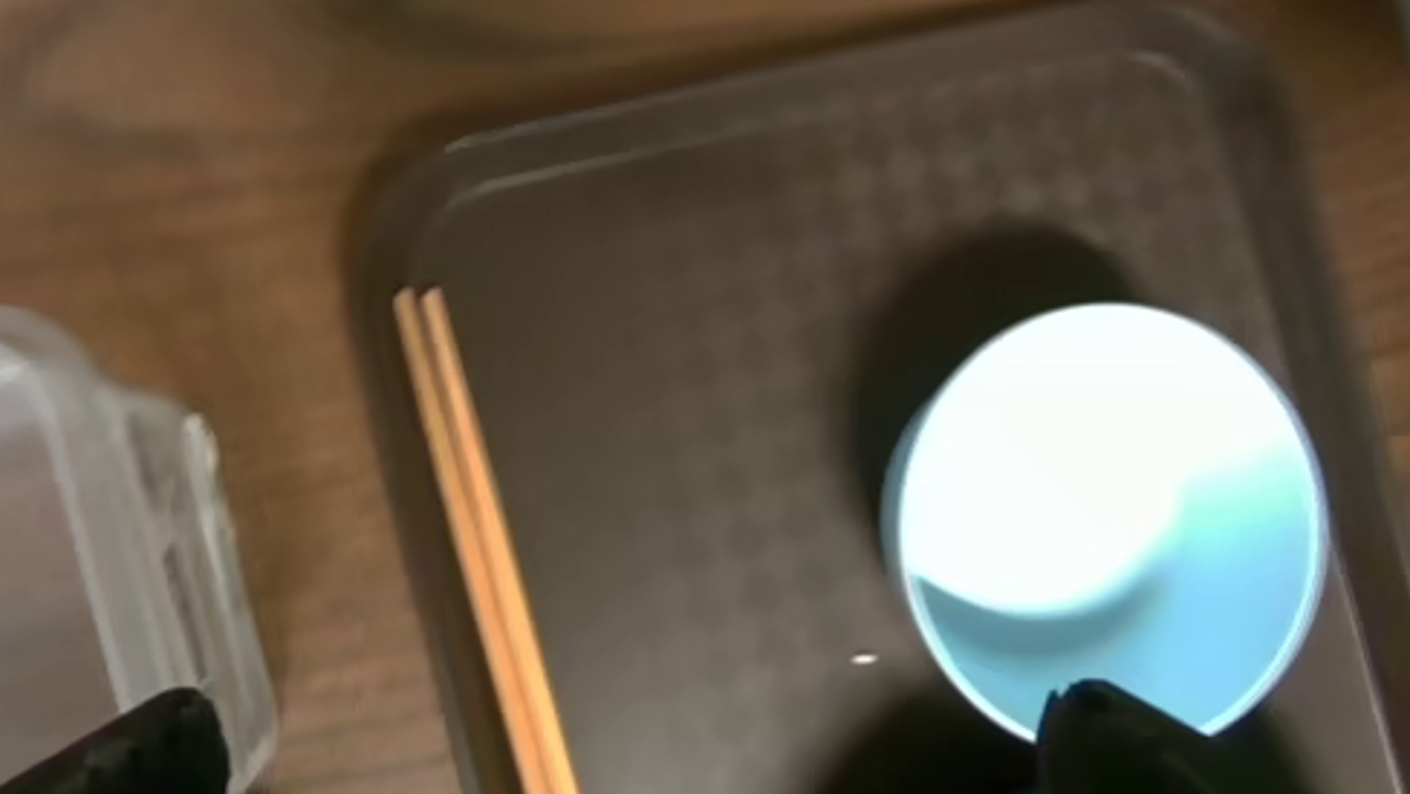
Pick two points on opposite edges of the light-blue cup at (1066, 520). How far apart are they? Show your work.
Real span ~ 11.6 cm
Endpoints: (886, 526), (1324, 513)
Span in pixels = sqrt((1324 - 886)**2 + (526 - 513)**2) = 438 px
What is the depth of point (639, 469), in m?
0.284
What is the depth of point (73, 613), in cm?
26.5
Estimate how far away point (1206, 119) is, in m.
0.310
